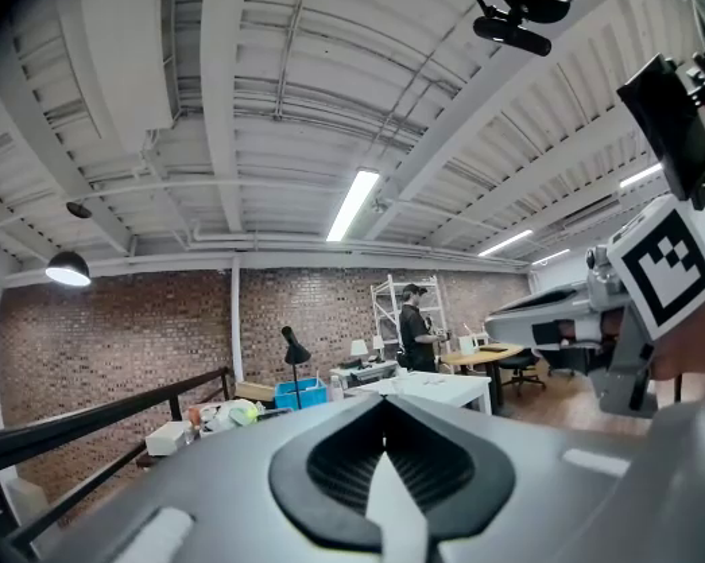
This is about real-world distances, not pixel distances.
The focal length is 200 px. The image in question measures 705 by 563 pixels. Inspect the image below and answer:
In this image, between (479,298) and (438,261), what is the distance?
4.962ft

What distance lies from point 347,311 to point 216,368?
6.827 ft

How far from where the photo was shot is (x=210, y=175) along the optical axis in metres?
1.913

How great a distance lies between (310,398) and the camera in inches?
40.54

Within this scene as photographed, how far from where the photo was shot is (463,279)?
14.748 ft

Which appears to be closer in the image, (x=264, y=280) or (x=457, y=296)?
(x=264, y=280)

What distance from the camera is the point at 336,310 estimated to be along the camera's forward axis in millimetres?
3228

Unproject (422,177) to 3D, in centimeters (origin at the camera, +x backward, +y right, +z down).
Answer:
(-195.5, 70.9, -111.1)

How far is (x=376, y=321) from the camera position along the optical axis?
331.8cm

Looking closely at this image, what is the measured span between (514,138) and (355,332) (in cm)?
347.2

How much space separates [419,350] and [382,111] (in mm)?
2361

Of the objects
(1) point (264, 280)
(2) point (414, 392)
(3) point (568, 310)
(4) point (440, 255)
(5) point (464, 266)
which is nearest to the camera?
(3) point (568, 310)

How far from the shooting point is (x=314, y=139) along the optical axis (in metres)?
1.780

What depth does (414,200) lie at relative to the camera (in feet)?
9.454

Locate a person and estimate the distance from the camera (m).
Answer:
(413, 327), 2.050 m

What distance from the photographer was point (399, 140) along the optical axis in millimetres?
1860

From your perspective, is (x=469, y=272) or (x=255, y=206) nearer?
(x=255, y=206)

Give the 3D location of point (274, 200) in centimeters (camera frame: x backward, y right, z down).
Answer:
(-254.3, -102.3, -106.2)
